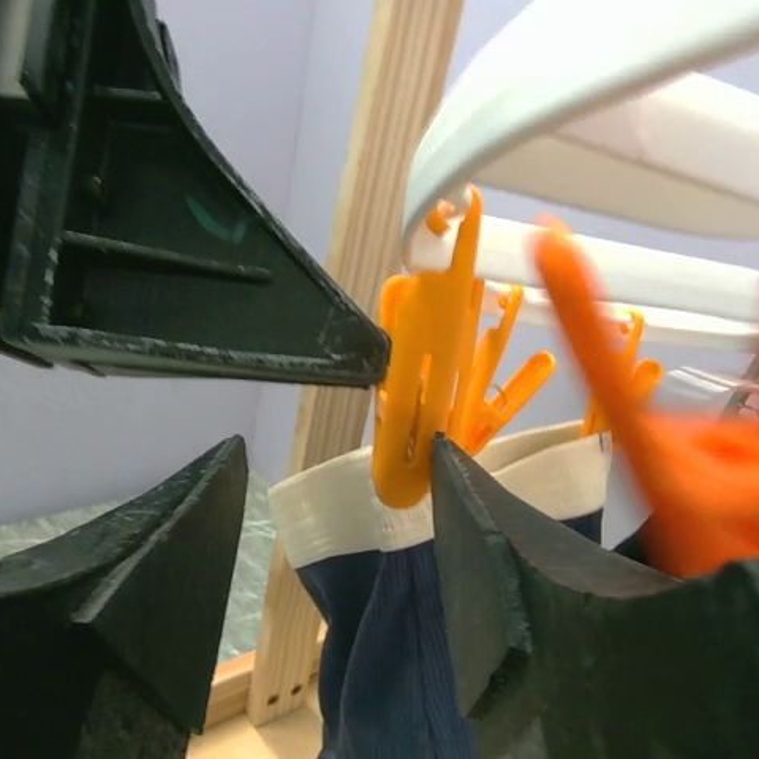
**For alignment with the wooden post near (413, 32), would you move the gripper left or right?
[a] left
[b] right**
b

**is the gripper right of the navy garment near (388, 699)
[a] No
[b] Yes**
a

**the depth at the wooden post near (413, 32)?
[a] 31.3cm
[b] 66.9cm**
a

**What's the depth of the navy garment near (388, 699) in this frame?
[a] 41.7cm
[b] 20.4cm**
b

